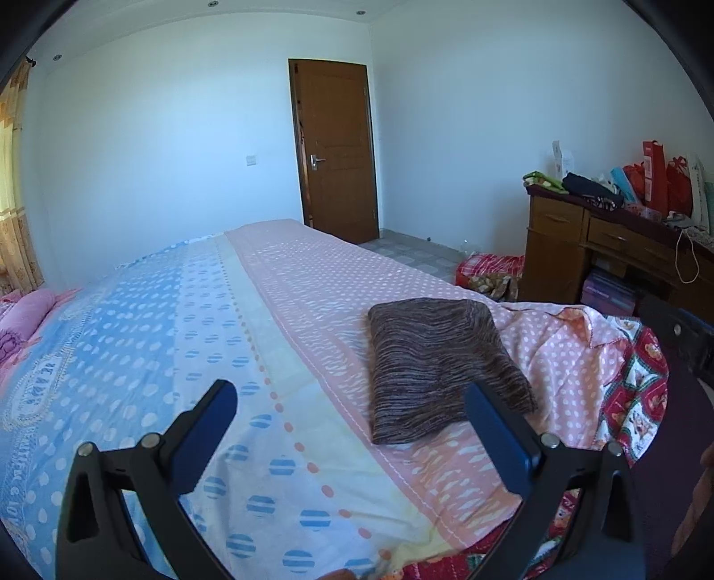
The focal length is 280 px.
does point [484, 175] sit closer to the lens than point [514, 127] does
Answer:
No.
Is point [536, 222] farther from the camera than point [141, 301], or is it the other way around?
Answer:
Point [536, 222].
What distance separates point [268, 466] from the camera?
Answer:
23.2 centimeters.
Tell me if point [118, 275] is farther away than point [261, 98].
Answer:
No.
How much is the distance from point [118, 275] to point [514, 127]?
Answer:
246.5 centimeters.
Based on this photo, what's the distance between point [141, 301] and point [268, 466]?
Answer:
64.6 centimeters.
